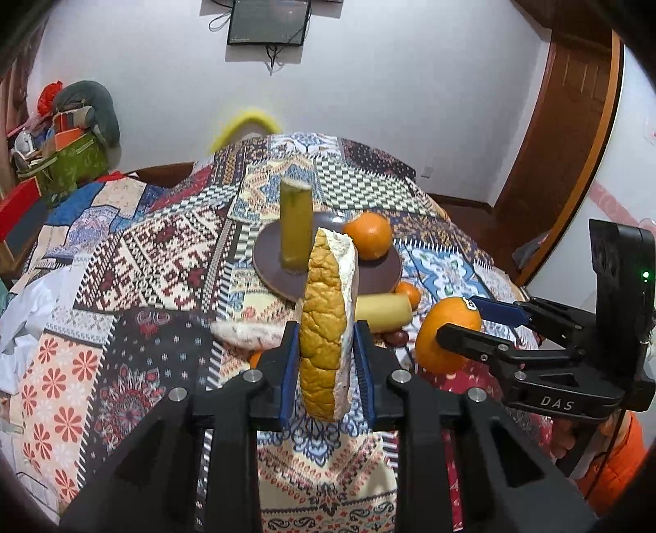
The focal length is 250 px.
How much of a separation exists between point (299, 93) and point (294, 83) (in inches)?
2.68

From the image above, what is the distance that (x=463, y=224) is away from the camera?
5.811 feet

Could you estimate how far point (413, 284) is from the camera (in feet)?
1.062

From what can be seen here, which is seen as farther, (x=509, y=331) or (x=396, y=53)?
(x=396, y=53)

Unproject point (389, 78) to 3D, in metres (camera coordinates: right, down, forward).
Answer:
(0.360, -1.111, 1.171)

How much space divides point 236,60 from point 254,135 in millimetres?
483

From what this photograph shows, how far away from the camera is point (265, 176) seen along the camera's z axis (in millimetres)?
504

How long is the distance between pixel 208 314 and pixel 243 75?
4.494ft

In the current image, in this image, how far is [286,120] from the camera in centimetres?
127.6

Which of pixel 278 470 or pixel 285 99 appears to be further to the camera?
pixel 285 99

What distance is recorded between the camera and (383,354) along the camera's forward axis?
92mm

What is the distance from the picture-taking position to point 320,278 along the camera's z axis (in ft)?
0.362

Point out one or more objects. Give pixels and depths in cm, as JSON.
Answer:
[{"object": "bread", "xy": [326, 324], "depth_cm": 10.5}]

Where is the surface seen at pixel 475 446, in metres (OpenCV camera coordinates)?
(0.040, 0.050, 0.047)

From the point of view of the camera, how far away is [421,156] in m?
1.612

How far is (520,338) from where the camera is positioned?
28.3 cm

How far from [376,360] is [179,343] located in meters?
0.197

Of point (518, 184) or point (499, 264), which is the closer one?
point (499, 264)
